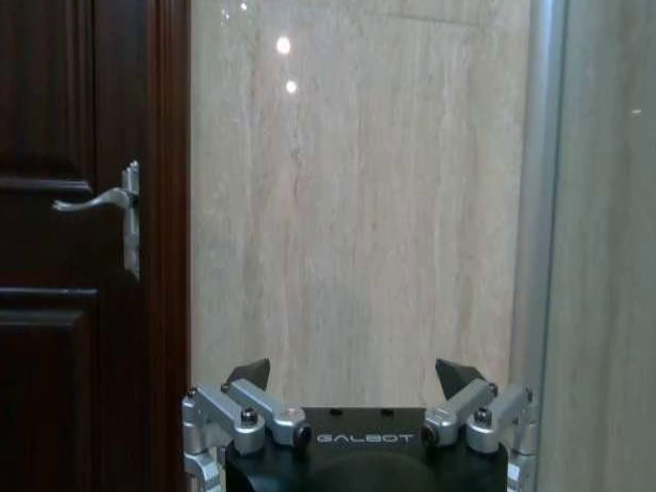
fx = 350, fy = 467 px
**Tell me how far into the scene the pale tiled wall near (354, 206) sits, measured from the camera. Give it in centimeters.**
Close to 51.3 centimeters.

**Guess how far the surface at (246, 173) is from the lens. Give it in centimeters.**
Close to 50.0 centimeters.

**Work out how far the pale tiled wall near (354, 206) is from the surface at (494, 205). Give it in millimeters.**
It comes to 221 millimeters.

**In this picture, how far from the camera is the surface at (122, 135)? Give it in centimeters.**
Maybe 57.7 centimeters.

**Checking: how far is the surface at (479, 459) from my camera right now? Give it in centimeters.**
It's about 11.5 centimeters away.

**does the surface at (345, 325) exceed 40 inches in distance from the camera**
No.

